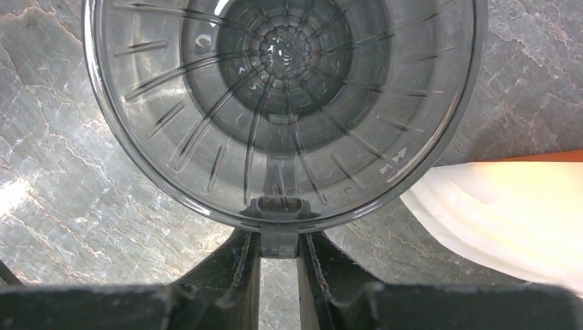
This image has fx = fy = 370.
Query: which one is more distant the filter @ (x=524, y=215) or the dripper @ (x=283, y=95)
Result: filter
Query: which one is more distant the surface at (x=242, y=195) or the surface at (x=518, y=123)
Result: surface at (x=518, y=123)
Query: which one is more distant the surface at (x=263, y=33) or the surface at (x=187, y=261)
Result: surface at (x=187, y=261)
